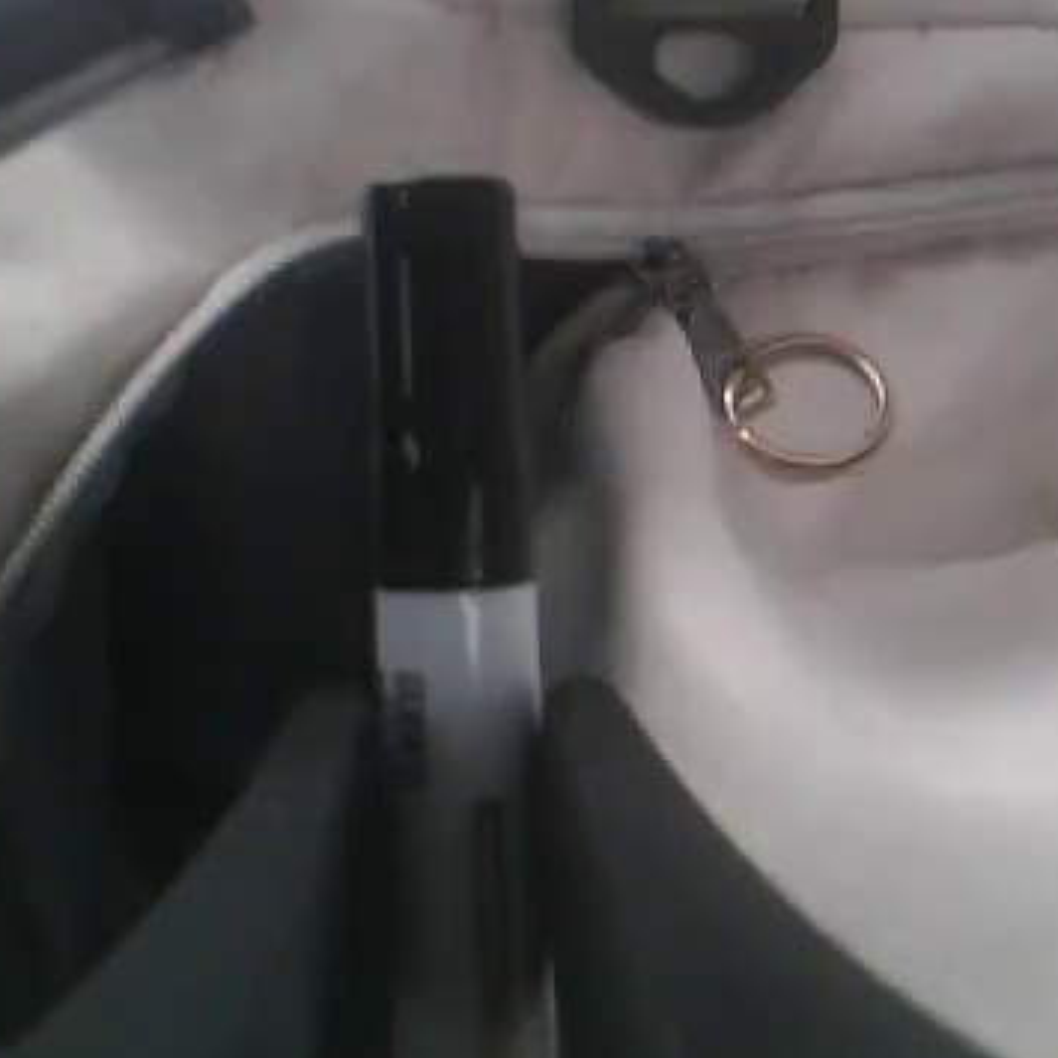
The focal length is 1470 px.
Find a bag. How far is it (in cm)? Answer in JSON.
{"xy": [895, 666], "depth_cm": 23.3}
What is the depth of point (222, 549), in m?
0.21
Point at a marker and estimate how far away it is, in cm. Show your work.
Position in the image: (457, 651)
Endpoints: (382, 687), (536, 681)
Apparent span = √((536 - 382)² + (687 - 681)²) = 154 px
Physical span ≈ 1.2 cm
Distance = focal length × physical span / apparent span = 1470 × 1.2 / 154 = 11.5 cm
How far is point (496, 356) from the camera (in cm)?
11.1
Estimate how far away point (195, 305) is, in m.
0.21
